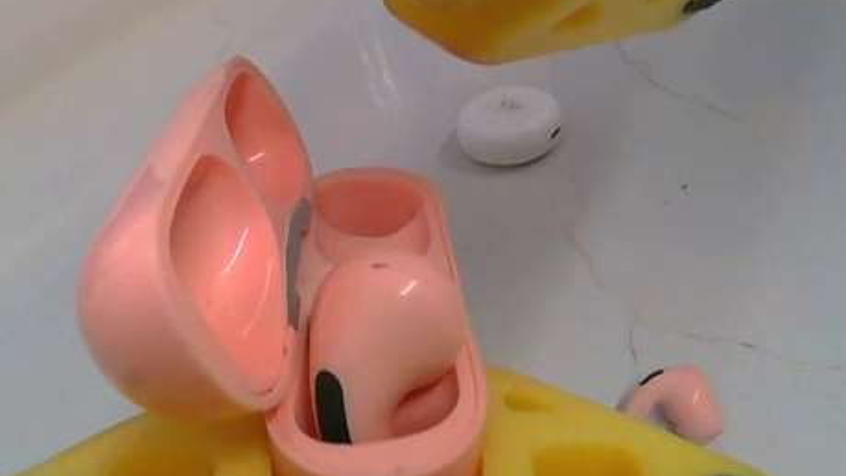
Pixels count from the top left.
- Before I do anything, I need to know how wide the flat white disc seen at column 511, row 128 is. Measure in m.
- 0.048 m
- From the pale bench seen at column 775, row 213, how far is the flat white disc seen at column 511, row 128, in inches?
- 4.4 in
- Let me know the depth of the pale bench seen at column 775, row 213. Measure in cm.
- 26.9 cm
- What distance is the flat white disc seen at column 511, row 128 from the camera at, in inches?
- 12.9 in
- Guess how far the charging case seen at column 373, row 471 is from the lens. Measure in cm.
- 6.6 cm
